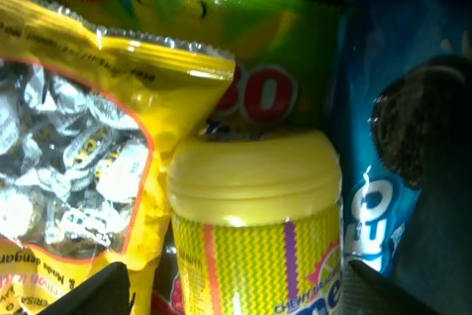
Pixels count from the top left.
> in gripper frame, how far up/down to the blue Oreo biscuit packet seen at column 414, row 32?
Move the gripper 6.9 centimeters up.
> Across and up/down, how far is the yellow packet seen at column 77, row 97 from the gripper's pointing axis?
Move the gripper 5.3 centimeters to the left and 4.8 centimeters up.
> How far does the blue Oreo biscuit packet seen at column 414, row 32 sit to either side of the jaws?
Close to 5.1 centimeters to the right.
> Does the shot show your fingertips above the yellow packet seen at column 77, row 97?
No.
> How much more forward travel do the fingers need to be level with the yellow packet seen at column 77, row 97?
3.8 centimeters ahead.
